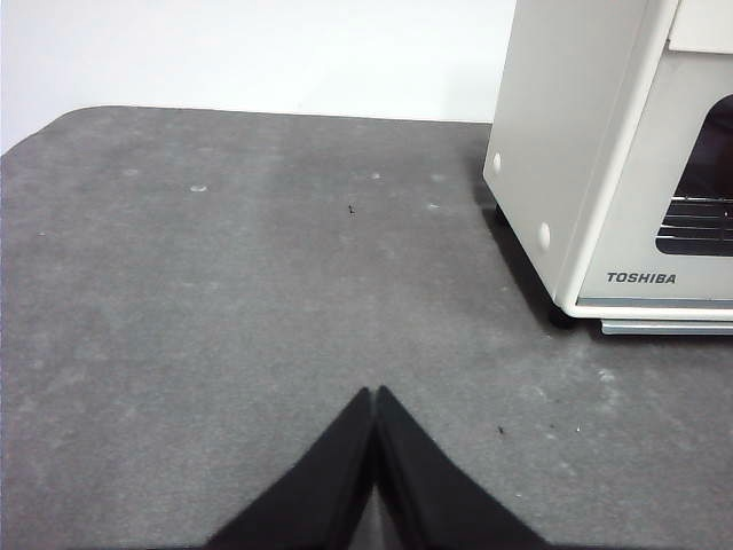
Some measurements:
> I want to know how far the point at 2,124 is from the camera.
roughly 69.0 cm
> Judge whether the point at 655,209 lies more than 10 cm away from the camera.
yes
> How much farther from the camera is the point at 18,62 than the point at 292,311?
roughly 30.5 cm
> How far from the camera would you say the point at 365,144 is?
roughly 62.7 cm
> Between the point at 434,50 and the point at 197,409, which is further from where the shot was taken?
the point at 434,50
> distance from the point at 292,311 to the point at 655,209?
roughly 22.2 cm
